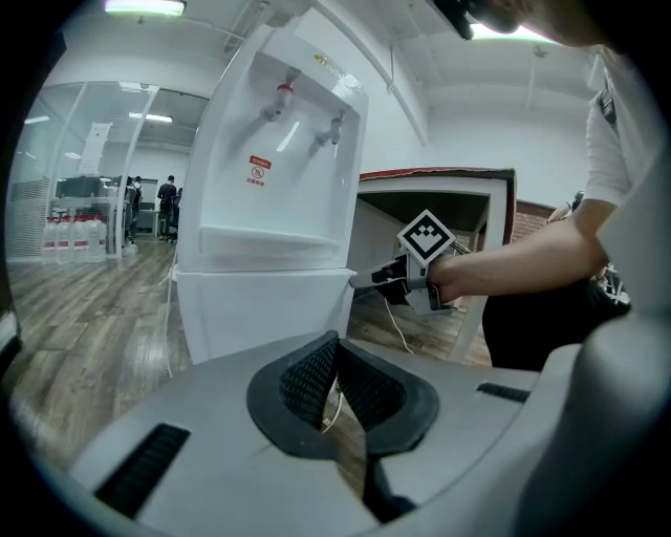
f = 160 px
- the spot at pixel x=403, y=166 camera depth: 1454 millimeters.
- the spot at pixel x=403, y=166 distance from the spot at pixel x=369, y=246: 1036 millimeters.
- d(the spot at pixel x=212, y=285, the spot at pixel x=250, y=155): 195 millimeters.
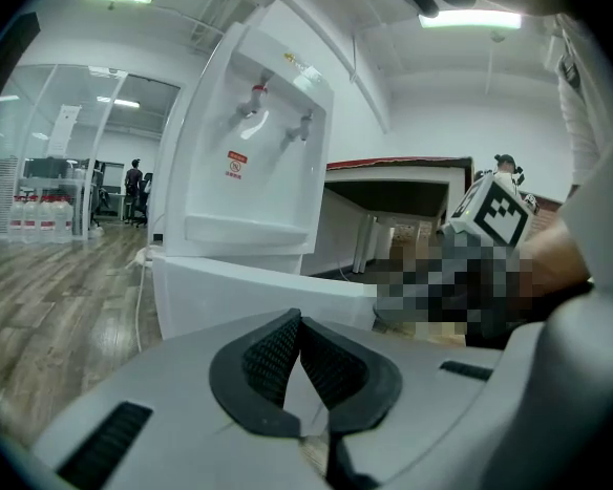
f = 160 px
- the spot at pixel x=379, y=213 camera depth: 1648 millimeters.
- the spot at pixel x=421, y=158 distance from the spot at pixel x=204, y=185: 605 millimeters.
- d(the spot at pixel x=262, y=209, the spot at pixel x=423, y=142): 2919 millimeters.
